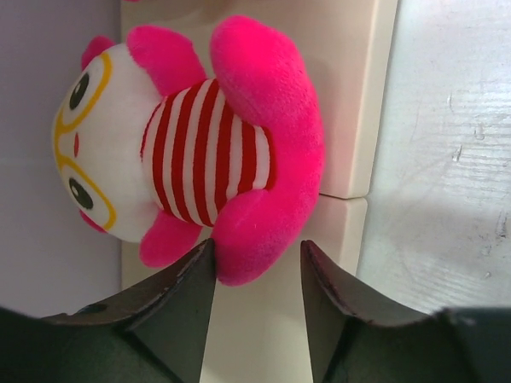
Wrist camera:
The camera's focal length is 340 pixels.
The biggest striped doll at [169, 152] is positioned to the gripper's left.
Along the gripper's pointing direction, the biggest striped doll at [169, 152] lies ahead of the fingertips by 38 mm.
